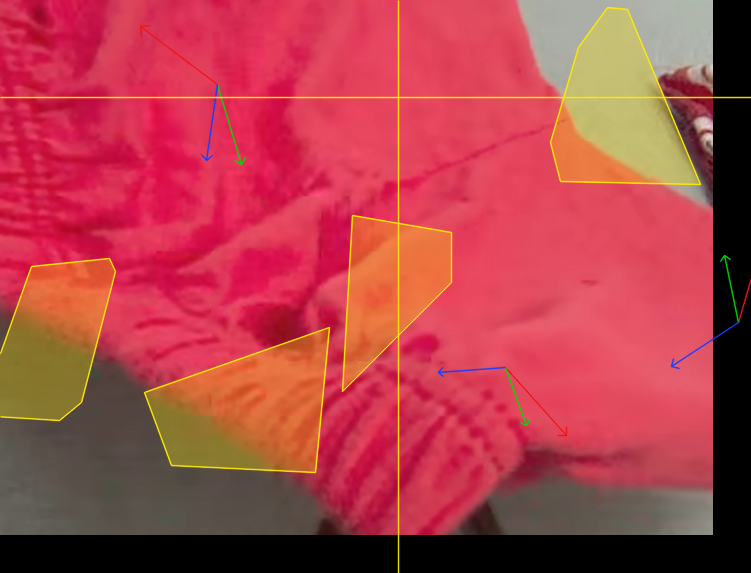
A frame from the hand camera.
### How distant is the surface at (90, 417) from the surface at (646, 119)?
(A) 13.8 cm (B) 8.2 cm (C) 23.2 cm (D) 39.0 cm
(D)

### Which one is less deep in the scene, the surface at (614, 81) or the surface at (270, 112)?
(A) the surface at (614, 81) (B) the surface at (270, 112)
(B)

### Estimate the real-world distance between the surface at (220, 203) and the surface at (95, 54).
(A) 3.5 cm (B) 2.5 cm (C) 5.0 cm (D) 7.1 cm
(A)

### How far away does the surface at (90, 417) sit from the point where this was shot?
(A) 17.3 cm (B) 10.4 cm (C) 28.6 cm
(A)

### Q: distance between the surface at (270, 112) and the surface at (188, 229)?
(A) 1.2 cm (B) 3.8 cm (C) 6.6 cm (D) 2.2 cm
(B)

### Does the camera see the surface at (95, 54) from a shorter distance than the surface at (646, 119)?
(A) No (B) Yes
(B)

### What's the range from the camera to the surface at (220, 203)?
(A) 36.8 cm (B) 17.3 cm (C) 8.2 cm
(B)

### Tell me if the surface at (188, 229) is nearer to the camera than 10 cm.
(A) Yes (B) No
(B)

